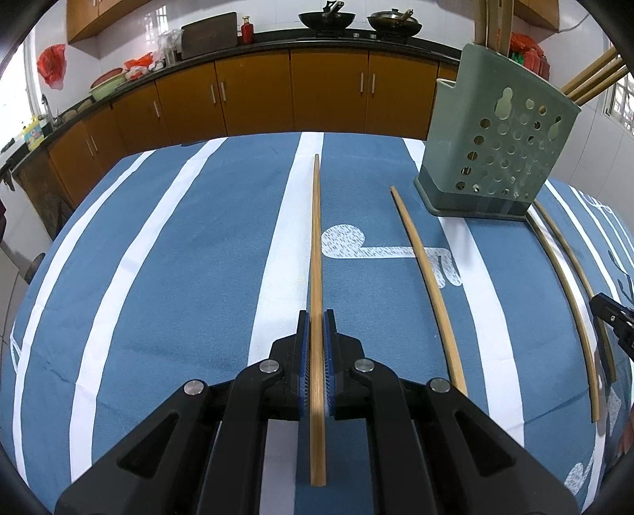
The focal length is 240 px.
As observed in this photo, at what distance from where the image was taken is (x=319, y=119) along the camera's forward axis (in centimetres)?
115.2

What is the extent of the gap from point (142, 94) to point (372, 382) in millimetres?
1614

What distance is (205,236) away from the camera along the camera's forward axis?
0.571 ft

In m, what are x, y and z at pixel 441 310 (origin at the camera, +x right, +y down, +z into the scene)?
(0.074, 0.032, 0.129)

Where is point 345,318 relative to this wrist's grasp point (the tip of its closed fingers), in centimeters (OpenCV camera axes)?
(1.6, -0.1, 0.2)

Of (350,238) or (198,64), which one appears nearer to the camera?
(350,238)

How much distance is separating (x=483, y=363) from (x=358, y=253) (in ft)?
0.36

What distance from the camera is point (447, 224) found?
0.597ft

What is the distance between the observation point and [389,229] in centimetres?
17.7

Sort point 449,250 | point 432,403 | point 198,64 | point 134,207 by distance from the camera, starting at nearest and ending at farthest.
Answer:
point 432,403, point 449,250, point 134,207, point 198,64

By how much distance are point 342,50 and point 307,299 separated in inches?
48.65

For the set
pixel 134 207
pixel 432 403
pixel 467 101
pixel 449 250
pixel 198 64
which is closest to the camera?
pixel 432 403

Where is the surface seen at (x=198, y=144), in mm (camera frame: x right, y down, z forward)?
(-162, -156, 285)

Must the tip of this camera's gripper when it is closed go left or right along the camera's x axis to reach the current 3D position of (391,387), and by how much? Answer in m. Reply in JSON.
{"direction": "right", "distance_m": 0.023}

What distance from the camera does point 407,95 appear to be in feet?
3.33

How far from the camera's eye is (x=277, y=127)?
1.18 meters

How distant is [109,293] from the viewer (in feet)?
0.45

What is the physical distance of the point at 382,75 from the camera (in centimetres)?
93.8

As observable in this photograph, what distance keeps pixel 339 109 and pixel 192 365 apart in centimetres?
130.5

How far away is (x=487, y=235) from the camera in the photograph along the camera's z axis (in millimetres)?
174

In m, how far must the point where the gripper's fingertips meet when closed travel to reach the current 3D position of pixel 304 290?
0.02

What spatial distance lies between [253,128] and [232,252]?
126.1 cm

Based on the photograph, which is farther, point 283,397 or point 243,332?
point 243,332

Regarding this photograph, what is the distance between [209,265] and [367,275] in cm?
10.6

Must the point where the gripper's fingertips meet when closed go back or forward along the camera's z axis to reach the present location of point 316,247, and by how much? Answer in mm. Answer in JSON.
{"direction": "forward", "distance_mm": 30}

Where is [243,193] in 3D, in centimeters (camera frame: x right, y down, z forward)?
(-6.5, -5.7, 20.7)

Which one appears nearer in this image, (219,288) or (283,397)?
(283,397)
